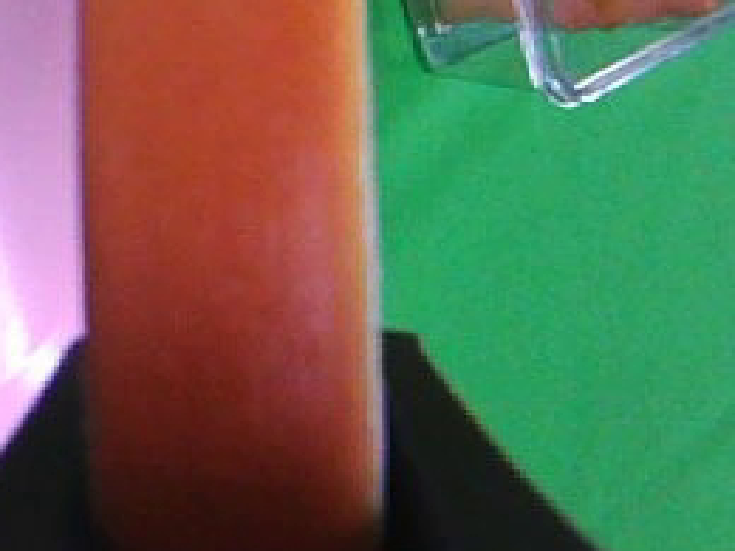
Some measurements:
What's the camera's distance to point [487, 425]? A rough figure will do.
About 38 cm.

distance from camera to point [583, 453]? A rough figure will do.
About 41 cm.

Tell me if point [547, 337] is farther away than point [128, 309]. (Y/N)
Y.

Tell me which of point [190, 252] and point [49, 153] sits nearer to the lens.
Point [190, 252].

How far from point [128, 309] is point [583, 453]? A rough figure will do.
About 34 cm.

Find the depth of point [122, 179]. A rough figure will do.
About 8 cm.

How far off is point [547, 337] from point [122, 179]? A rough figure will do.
About 32 cm.

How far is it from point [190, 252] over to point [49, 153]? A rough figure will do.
About 20 cm.

